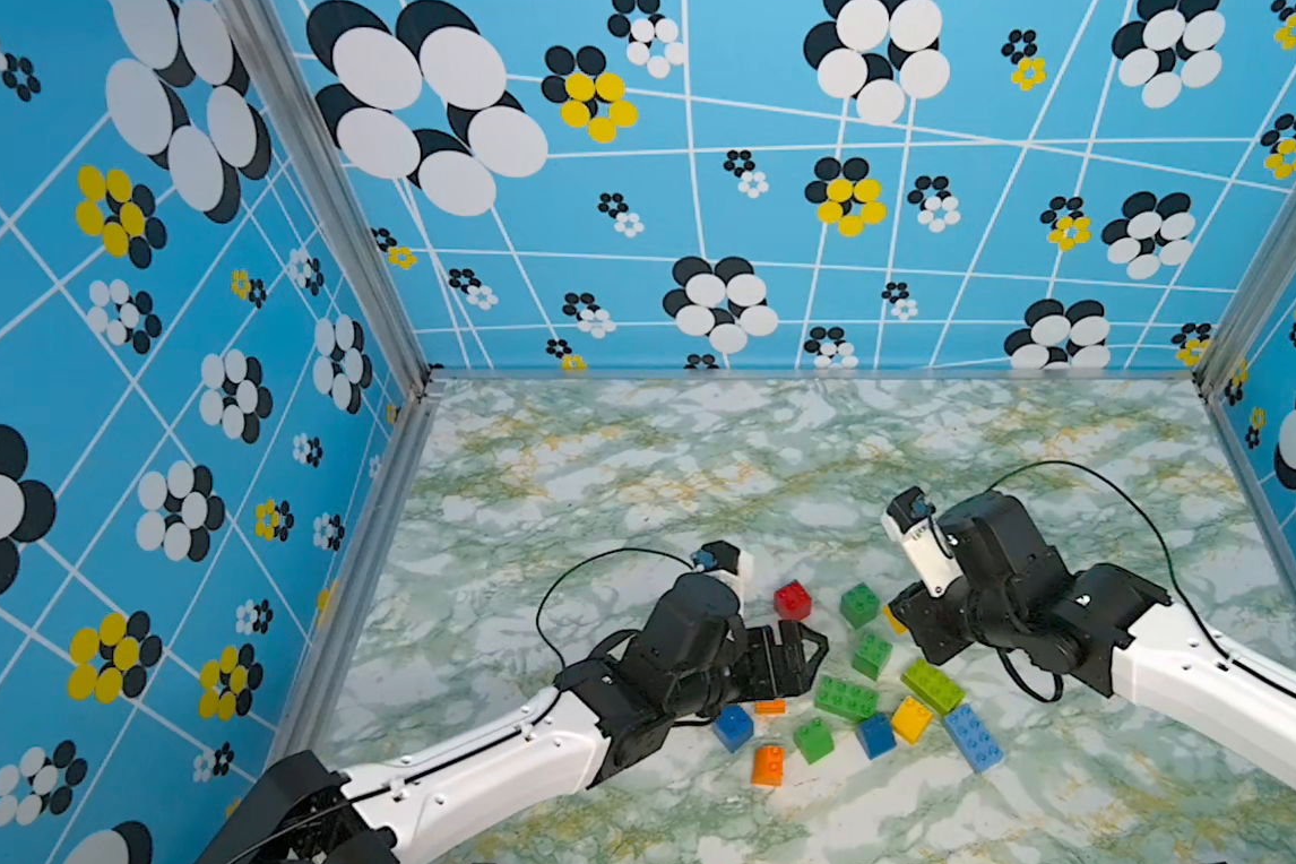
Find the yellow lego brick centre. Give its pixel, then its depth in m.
(912, 719), 0.882 m
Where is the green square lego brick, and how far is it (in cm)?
(860, 603), 95.4 cm
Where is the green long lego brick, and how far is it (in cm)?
(839, 697), 90.1 cm
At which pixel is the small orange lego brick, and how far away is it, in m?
(768, 768), 0.846 m
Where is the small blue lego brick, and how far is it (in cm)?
(877, 737), 88.3 cm
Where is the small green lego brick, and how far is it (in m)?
(814, 737), 0.872 m
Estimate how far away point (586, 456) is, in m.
1.141
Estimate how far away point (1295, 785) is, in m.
0.485
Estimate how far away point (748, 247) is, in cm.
111.1
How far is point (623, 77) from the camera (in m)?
0.934
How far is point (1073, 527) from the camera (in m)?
1.061
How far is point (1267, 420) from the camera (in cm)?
115.3
